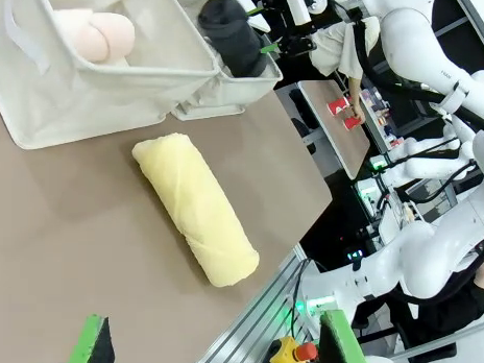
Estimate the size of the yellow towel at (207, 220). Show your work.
Physical size ~ 21.1 cm
Edge pixels: (157, 139), (242, 277)
Apparent size = sqrt((242 - 157)**2 + (277 - 139)**2) = 162 px
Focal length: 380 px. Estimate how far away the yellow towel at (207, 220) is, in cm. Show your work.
Distance = focal length * physical size / apparent size = 380 * 21.1 / 162 = 49.5 cm
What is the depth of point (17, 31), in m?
0.329
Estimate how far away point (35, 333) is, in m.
0.314
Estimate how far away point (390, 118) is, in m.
3.775
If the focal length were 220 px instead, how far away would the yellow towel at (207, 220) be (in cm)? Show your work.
Distance = focal length * physical size / apparent size = 220 * 21.1 / 162 = 28.7 cm
